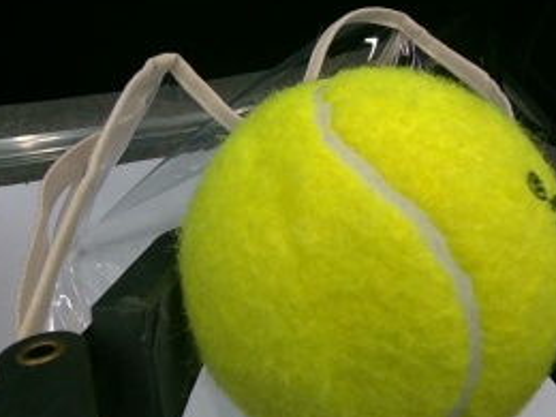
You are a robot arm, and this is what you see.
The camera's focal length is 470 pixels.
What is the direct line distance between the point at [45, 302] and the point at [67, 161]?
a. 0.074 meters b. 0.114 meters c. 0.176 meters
b
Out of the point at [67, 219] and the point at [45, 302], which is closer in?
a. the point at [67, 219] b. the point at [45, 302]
b
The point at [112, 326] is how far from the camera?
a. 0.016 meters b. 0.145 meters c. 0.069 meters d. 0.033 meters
c
